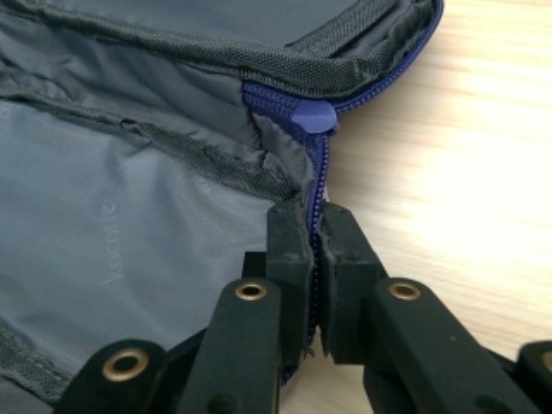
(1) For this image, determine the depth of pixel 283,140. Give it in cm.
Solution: Roughly 10.3 cm from the viewpoint.
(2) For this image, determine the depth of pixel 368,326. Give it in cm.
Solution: I'd estimate 7.2 cm.
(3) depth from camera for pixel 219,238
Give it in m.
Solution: Approximately 0.120 m.
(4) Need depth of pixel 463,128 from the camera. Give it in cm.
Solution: That's 14.5 cm.
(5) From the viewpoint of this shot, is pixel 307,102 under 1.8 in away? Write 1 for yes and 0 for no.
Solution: 0
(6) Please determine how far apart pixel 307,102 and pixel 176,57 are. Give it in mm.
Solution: Around 45 mm, point to point.
